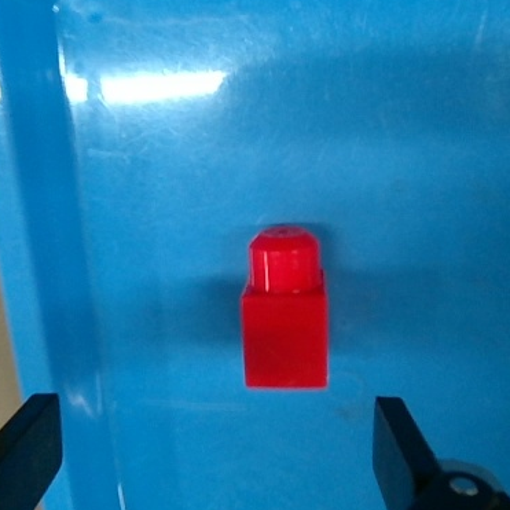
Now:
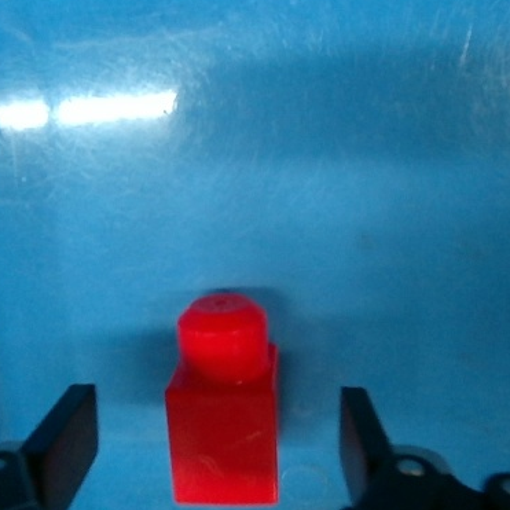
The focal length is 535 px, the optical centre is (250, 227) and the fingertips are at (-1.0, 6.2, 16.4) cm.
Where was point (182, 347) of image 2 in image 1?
[253, 263]
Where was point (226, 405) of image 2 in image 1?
[287, 309]
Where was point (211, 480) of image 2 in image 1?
[274, 368]
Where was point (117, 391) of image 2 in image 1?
[195, 309]
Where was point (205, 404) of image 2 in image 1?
[271, 308]
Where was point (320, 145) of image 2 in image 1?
[363, 107]
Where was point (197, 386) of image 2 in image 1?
[265, 293]
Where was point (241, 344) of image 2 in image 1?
[299, 261]
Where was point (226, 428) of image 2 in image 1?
[288, 326]
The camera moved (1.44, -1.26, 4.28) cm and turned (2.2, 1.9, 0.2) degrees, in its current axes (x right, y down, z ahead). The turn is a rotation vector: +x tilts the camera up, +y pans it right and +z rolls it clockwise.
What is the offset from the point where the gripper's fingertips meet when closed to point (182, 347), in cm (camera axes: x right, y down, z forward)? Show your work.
In image 1: (253, 263)
Lens distortion: small
Corrected for the turn = (253, 263) rotated by (-2.2, -1.9, -0.2) degrees = (235, 284)
Parallax in y = 284 − 347 = -63 px
Pixels from centre = 284 − 227 = 57 px
Depth = (focal length × move down − pixels from centre × move ahead) ÷ parallax = (535 × (-1.26) − 57 × 4.28) ÷ (-63) = (-674.1 − 243.96) ÷ (-63) = -918.06 ÷ (-63) = 14.6 cm
Right of the camera = (x − centre x) × depth ÷ focal length = (182 − 250) × 14.6 ÷ 535 = -1.9 cm
Down from the camera = (y − centre y) × depth ÷ focal length = (347 − 227) × 14.6 ÷ 535 = 3.3 cm
Offset = (right, down, depth) − fingertips = (-1.9, 3.3, 14.6) − (-1.0, 6.2, 16.4) = (-0.9, -2.9, -1.8) cm
Between the fingers? no
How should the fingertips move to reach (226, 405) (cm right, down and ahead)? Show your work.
In image 1: (287, 309)
Lens distortion: small
Corrected for the turn = (287, 309) rotated by (-2.2, -1.9, -0.2) degrees = (270, 330)
Parallax in y = 330 − 405 = -75 px
Pixels from centre = 330 − 227 = 103 px
Depth = (focal length × move down − pixels from centre × move ahead) ÷ parallax = (535 × (-1.26) − 103 × 4.28) ÷ (-75) = (-674.1 − 440.84) ÷ (-75) = -1114.94 ÷ (-75) = 14.9 cm
Right of the camera = (x − centre x) × depth ÷ focal length = (226 − 250) × 14.9 ÷ 535 = -0.7 cm
Down from the camera = (y − centre y) × depth ÷ focal length = (405 − 227) × 14.9 ÷ 535 = 5.0 cm
Offset = (right, down, depth) − fingertips = (-0.7, 5.0, 14.9) − (-1.0, 6.2, 16.4) = (0.3, -1.2, -1.5) cm
Between the fingers? maybe
